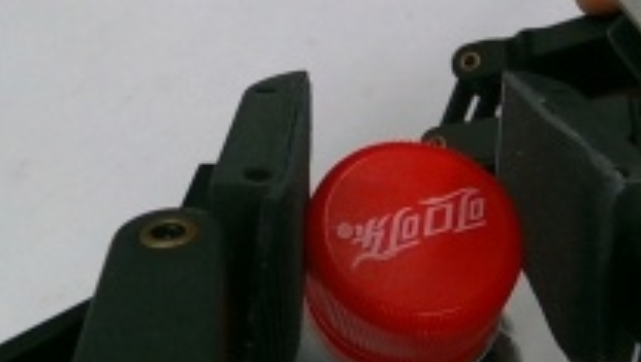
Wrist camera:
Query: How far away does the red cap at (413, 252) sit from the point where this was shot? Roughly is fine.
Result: The depth is 4 inches.
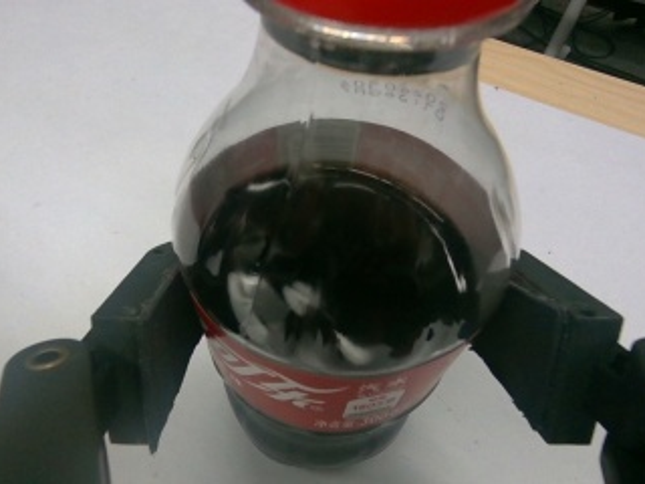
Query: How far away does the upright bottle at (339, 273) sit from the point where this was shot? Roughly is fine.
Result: The depth is 3 inches.
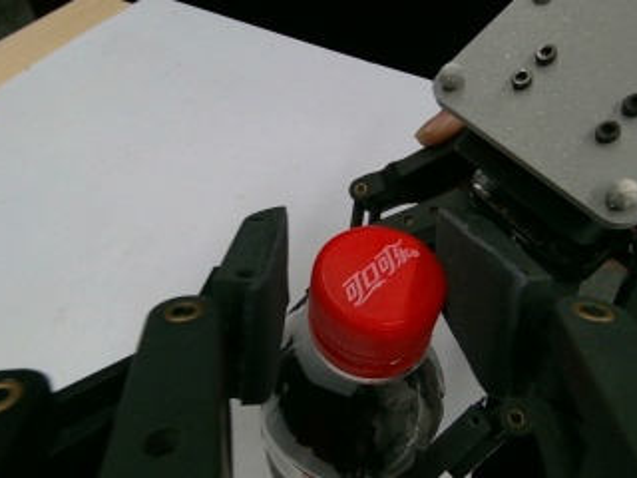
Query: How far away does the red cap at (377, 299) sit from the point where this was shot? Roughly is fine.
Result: The depth is 4 inches.
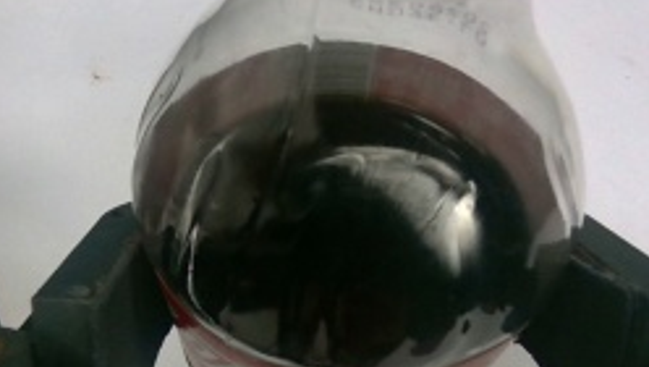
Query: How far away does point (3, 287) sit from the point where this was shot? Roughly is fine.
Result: The depth is 9 inches.
